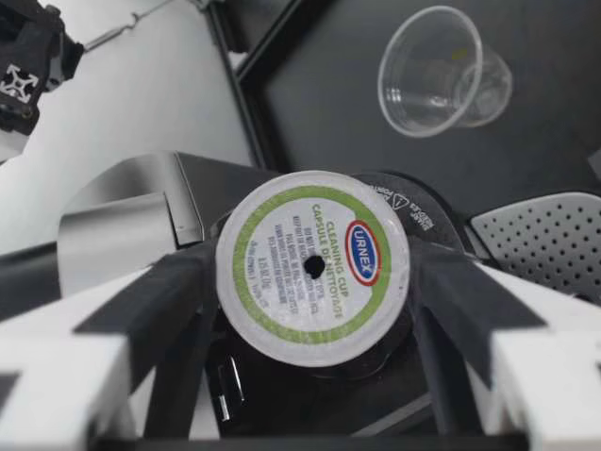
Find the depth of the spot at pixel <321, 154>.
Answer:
I'd estimate 62.2 centimeters.
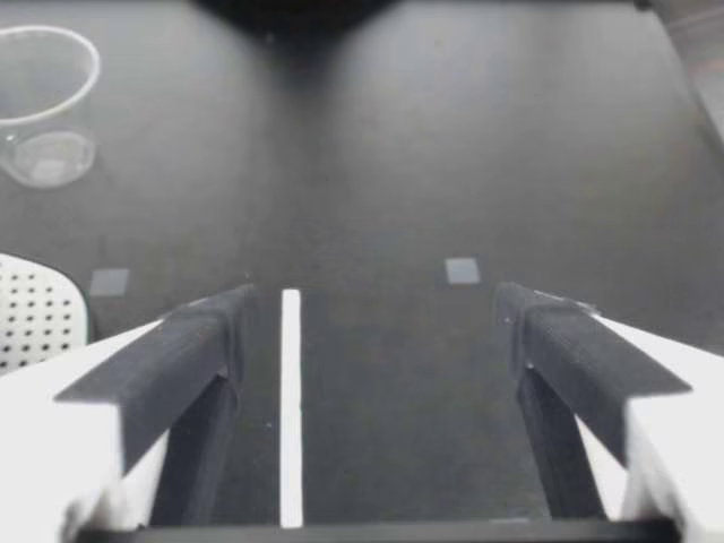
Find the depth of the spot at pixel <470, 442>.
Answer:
I'd estimate 38.0 centimeters.
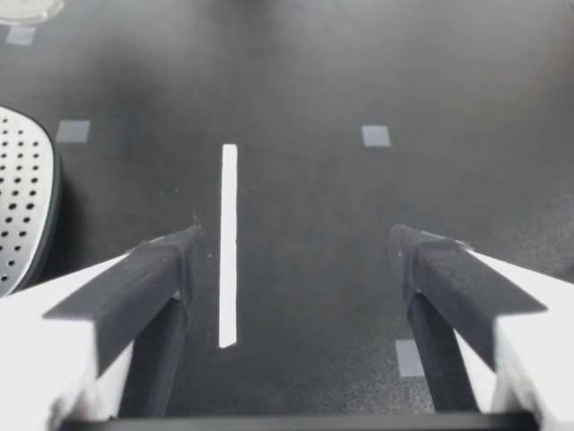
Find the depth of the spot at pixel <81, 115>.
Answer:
I'd estimate 40.1 centimeters.
